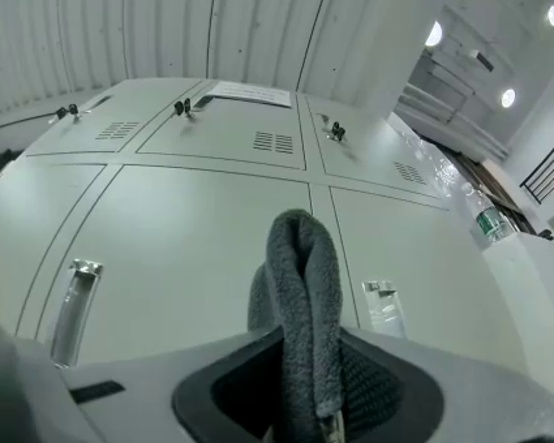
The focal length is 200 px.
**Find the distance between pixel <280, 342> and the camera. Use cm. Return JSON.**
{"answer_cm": 8.7}

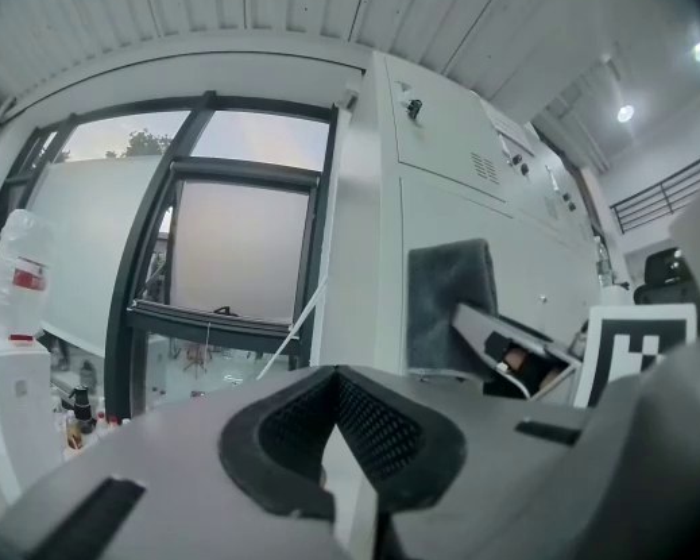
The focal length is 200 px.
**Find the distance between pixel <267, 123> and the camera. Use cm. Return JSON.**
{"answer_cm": 111.9}

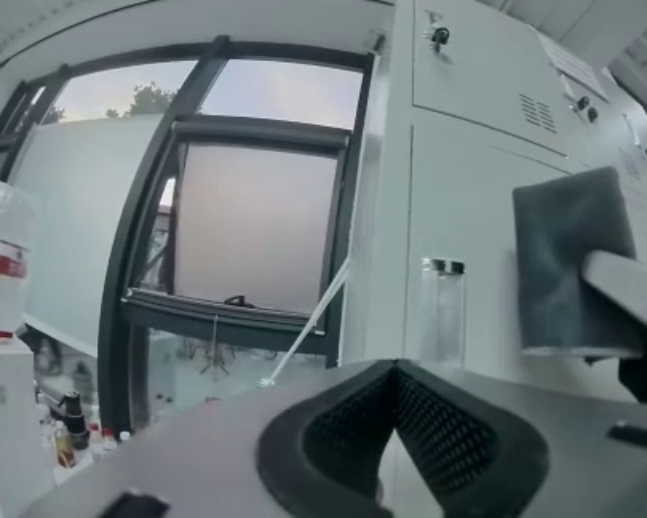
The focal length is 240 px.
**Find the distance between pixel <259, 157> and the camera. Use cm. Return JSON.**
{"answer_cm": 112.5}

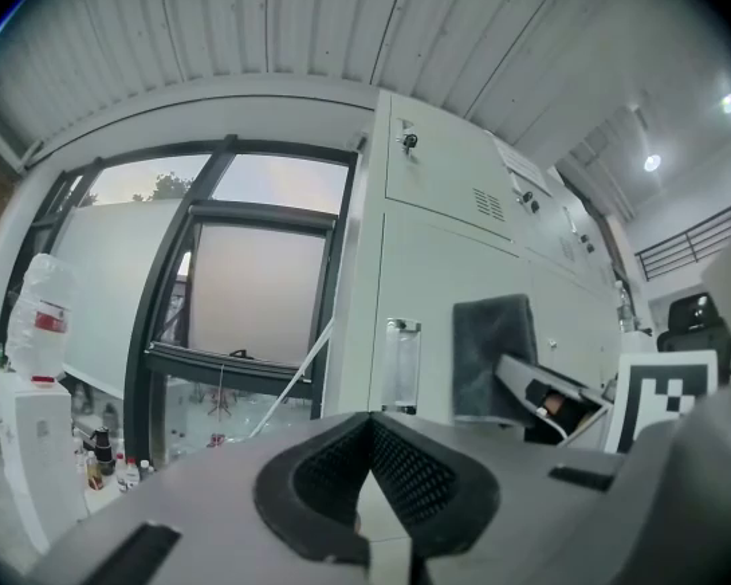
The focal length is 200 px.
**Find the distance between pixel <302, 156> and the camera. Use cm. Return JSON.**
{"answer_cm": 132.1}

